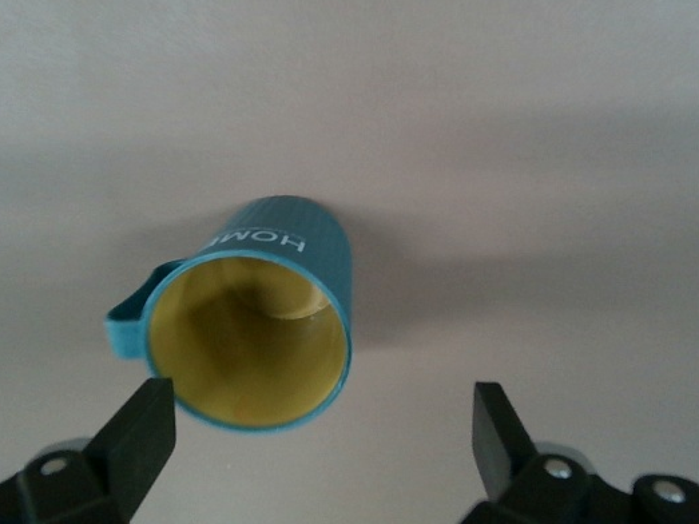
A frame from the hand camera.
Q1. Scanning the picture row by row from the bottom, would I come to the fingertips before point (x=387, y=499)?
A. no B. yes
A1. A. no

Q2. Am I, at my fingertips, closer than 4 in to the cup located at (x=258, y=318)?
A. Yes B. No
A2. B. No

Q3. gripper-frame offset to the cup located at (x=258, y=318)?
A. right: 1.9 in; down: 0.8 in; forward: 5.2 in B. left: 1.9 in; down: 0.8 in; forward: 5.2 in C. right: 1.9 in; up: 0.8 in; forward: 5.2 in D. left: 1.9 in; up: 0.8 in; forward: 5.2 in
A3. B. left: 1.9 in; down: 0.8 in; forward: 5.2 in

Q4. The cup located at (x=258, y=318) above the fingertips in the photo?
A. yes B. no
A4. A. yes

